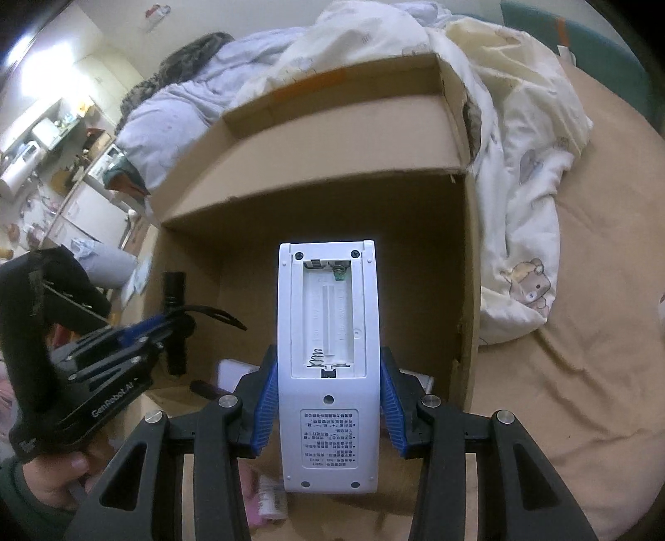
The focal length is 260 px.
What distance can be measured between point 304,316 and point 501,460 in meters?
0.09

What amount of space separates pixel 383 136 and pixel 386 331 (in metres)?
0.15

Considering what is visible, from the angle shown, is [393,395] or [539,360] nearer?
[393,395]

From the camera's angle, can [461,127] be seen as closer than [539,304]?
Yes

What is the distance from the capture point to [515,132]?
190 mm

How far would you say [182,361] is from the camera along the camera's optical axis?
7.07 inches

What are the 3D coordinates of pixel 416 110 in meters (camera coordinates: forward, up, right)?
(0.167, 0.148, 0.071)

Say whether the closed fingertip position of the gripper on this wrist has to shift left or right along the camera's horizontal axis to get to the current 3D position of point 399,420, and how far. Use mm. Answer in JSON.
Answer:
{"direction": "right", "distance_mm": 21}

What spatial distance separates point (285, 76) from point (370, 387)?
14.17 inches

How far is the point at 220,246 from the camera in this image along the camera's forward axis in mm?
287

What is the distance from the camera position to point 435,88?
183mm

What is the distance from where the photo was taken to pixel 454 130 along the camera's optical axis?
130 mm

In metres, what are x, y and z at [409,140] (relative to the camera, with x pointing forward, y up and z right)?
(0.136, 0.092, 0.049)

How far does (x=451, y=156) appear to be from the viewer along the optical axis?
0.11 m

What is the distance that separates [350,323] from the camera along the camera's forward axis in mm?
110

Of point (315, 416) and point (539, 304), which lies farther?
point (539, 304)

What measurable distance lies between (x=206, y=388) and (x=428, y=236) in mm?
261

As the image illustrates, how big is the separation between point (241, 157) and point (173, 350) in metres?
0.20

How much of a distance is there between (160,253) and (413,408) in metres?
0.27

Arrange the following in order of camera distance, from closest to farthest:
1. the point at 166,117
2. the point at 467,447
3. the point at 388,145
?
the point at 467,447
the point at 388,145
the point at 166,117

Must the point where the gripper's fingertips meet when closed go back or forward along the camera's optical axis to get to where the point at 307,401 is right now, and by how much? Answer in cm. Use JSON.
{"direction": "back", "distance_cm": 3.1}

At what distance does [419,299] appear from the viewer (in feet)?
0.66

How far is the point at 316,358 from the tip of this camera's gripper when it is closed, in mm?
24

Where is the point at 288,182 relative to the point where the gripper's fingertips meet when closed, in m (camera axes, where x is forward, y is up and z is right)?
(0.021, 0.103, -0.028)

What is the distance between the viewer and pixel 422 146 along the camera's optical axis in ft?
0.42

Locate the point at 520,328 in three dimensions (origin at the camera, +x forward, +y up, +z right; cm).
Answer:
(15.5, -3.1, 14.5)

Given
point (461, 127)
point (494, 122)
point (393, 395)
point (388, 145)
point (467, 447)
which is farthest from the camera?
point (494, 122)
